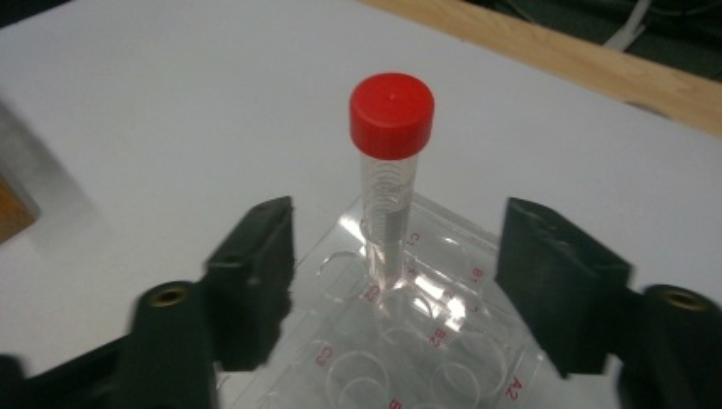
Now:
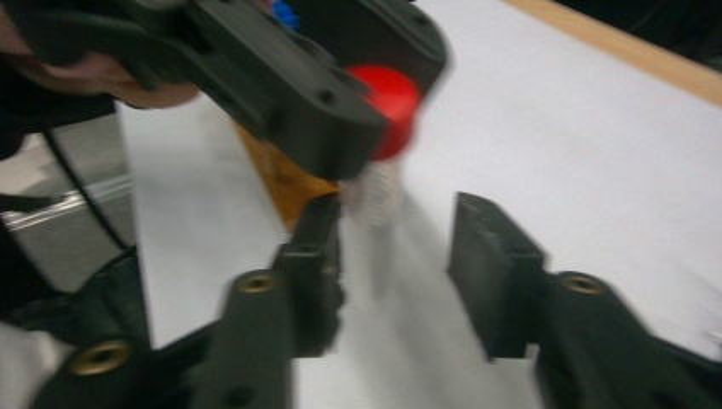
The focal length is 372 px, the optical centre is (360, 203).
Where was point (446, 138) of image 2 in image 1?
[150, 123]
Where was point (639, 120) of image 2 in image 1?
[355, 55]
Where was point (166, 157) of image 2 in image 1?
out of view
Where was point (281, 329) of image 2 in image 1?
on the gripper
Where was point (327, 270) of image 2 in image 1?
on the gripper
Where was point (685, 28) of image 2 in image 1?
out of view
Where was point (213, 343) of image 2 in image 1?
on the gripper
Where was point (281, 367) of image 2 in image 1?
on the gripper
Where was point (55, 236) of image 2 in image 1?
out of view
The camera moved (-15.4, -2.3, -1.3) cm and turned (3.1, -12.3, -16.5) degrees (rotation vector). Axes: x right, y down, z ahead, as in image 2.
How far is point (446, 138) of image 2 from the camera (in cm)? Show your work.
Match in image 1: (150, 123)
Lens distortion: small
Corrected for the turn = (150, 123) rotated by (-3.1, 12.3, 16.5) degrees = (271, 109)
Shift in x = 271 - 446 = -175 px
Pixels from centre = 271 - 360 = -89 px
Depth = (focal length * move right - pixels from centre * move ahead) / shift = (372 * (-15.4) - (-89) * (-1.3)) / (-175) = (-5728.8 - 115.7) / (-175) = -5844.5 / (-175) = 33.4 cm
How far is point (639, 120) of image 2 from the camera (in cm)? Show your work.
Match in image 1: (355, 55)
Lens distortion: small
Corrected for the turn = (355, 55) rotated by (-3.1, 12.3, 16.5) degrees = (475, 90)
Shift in x = 475 - 639 = -164 px
Pixels from centre = 475 - 360 = 115 px
Depth = (focal length * move right - pixels from centre * move ahead) / shift = (372 * (-15.4) - 115 * (-1.3)) / (-164) = (-5728.8 - (-149.5)) / (-164) = -5579.3 / (-164) = 34.0 cm
